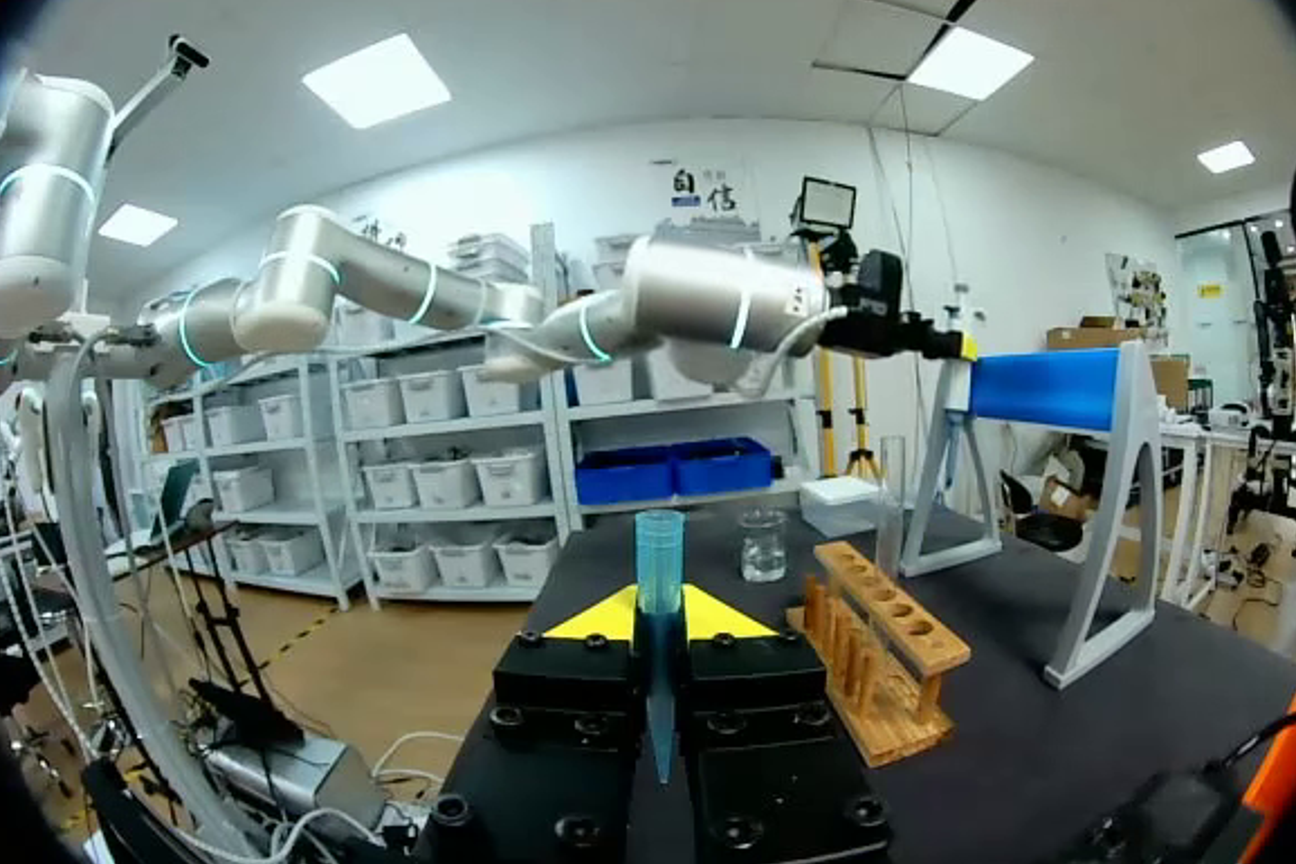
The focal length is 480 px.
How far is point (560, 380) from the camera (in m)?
2.026
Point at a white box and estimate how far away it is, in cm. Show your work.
Location: (510, 476)
Edge pixels: (508, 449), (513, 503)
Apparent span = sqrt((513 - 508)**2 + (503 - 449)**2) = 54 px
Actual span ~ 24.5 cm
Depth = focal length * actual span / apparent span = 480 * 24.5 / 54 = 217.8 cm
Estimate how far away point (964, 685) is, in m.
0.286
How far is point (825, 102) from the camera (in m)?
2.257
